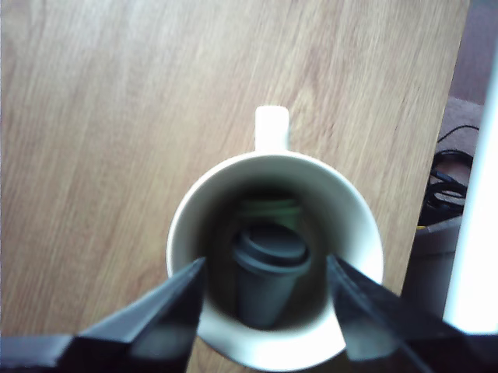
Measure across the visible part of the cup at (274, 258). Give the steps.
Real size ≈ 8.1 cm
Endpoints: (205, 340), (343, 177)
Size in pixels = √((343 − 205)² + (340 − 177)²) = 214 px
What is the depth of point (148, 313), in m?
0.09
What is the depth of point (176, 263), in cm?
13.8
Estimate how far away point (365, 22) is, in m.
0.24
